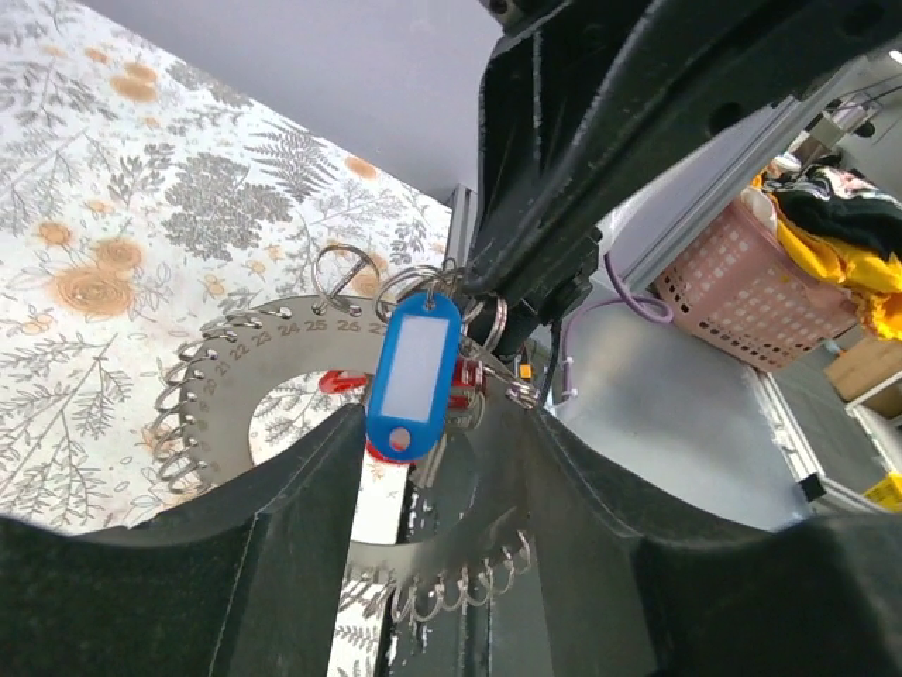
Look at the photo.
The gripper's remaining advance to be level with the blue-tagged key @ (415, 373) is 0.4 inches.
